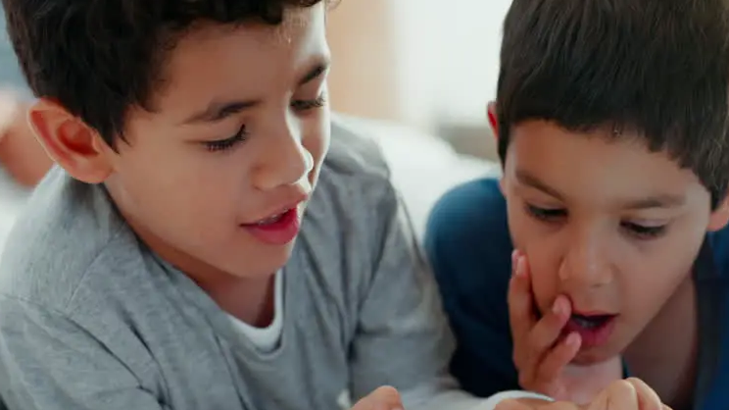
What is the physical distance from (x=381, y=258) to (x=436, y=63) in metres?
1.00

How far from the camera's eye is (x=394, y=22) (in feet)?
6.22

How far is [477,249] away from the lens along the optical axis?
1.09 meters

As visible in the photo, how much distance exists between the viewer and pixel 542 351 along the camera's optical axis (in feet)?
3.13

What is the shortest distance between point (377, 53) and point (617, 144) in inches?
40.5

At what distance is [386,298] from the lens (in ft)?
3.40

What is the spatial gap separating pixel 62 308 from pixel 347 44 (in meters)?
1.00

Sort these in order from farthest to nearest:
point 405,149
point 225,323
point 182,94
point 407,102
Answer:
point 407,102 → point 405,149 → point 225,323 → point 182,94

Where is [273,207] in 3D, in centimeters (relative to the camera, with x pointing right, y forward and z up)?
(-7, 86, 0)

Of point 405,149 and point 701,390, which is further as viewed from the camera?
point 405,149

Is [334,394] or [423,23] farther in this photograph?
[423,23]

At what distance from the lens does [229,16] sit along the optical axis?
2.62 ft

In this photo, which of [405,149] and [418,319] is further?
[405,149]

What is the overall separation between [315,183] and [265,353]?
0.15 m

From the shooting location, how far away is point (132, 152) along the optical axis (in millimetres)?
863

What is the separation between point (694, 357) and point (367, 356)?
0.31 metres

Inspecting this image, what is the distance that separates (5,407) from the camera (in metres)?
1.00

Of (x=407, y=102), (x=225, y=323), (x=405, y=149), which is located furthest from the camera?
(x=407, y=102)

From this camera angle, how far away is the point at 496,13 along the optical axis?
202cm

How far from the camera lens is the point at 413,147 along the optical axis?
1538mm

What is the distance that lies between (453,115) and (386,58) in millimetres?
196

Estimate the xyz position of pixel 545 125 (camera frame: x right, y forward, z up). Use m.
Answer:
(0.14, 0.90, 0.06)

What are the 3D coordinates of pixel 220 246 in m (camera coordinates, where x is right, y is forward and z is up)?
(-0.11, 0.89, -0.03)
